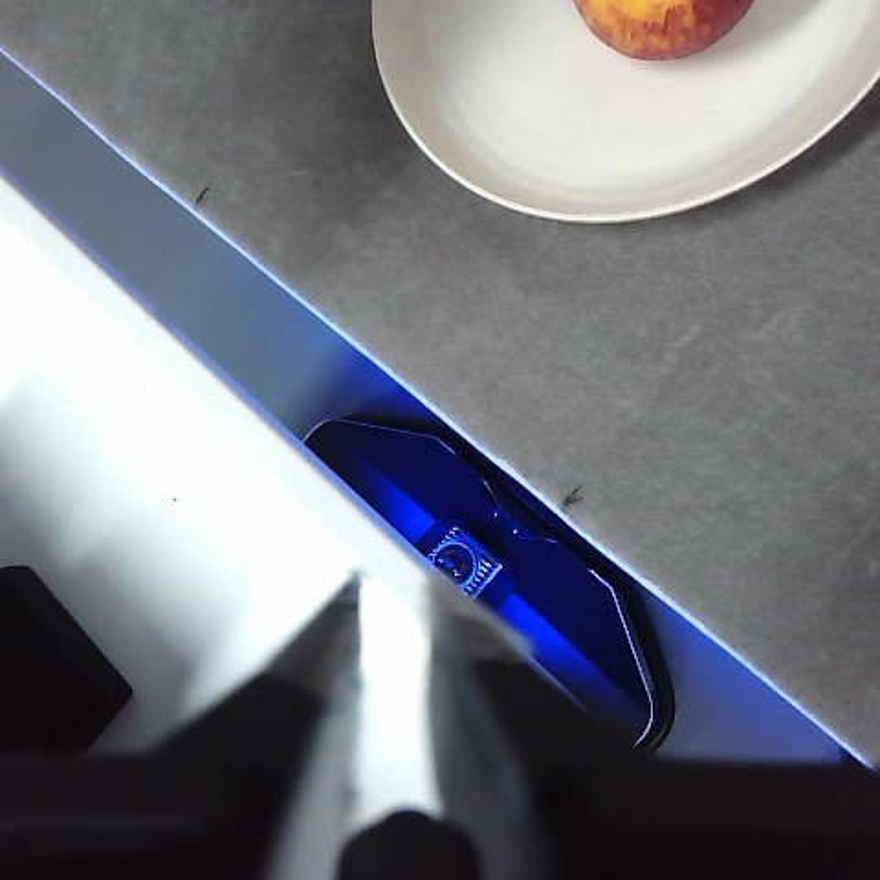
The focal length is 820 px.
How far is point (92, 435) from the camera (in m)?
0.388
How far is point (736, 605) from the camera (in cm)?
29.2
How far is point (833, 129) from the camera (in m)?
0.300
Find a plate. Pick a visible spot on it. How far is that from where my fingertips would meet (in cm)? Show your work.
Where the fingertips would meet: at (395, 596), depth ≈ 13.4 cm
Plate: at (600, 129), depth ≈ 32.5 cm
Forward = object depth − fingertip depth = 32.5 − 13.4 = 19.1 cm
Right of the fingertips ≈ 8.0 cm
Down from the fingertips ≈ -14.7 cm
Distance = √(forward² + right² + down²) = √(19.1² + 8.0² + (-14.7)²) = 25.4 cm
